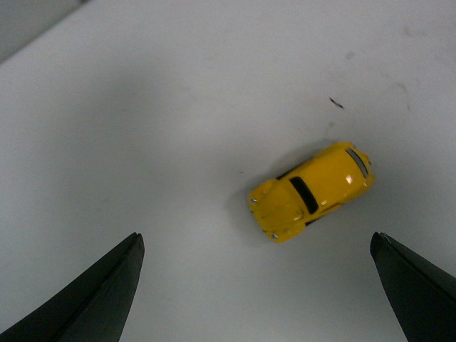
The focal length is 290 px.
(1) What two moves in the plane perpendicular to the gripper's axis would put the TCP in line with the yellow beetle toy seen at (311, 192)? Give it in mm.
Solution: Right by 49 mm; down by 39 mm
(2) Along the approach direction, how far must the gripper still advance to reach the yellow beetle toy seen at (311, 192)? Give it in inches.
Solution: ~3.4 in
